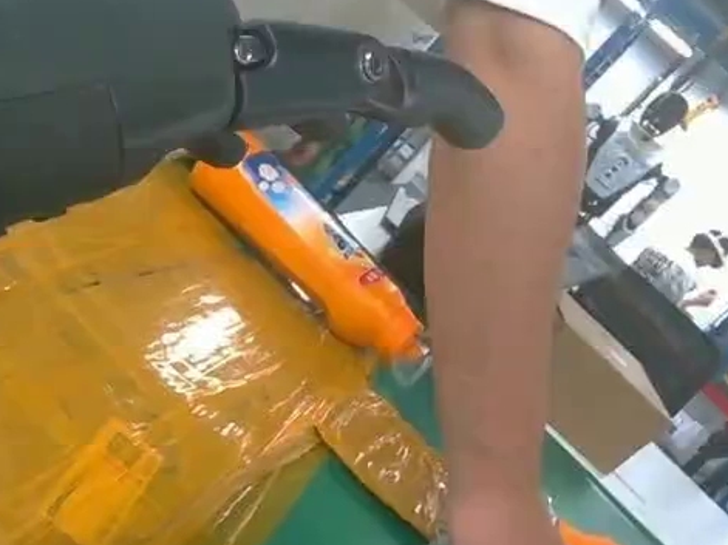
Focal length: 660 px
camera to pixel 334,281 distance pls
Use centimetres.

61.4 cm

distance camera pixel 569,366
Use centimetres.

93.4 cm

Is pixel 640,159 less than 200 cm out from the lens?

nope

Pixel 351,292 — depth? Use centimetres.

61.2 cm

